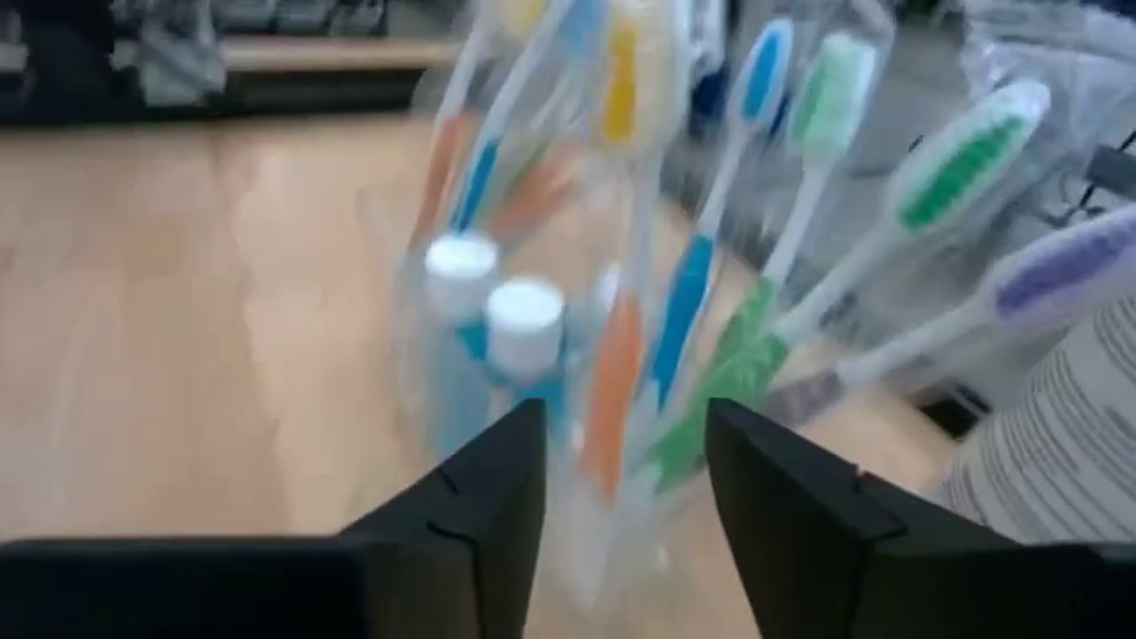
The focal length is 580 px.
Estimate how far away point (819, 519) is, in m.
0.067
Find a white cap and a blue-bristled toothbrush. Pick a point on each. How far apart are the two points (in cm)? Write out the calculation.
White cap: at (526, 300), depth ≈ 16.8 cm
Blue-bristled toothbrush: at (758, 86), depth ≈ 15.7 cm
Offset in the image plane ≈ 8.7 cm
Depth offset = 16.8 − 15.7 = 1.1 cm
Straight-line distance = √(offset in the image plane² + depth offset²) = √(8.7² + 1.1²) = 8.8 cm
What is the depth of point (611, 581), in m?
0.205
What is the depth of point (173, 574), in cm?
3.5
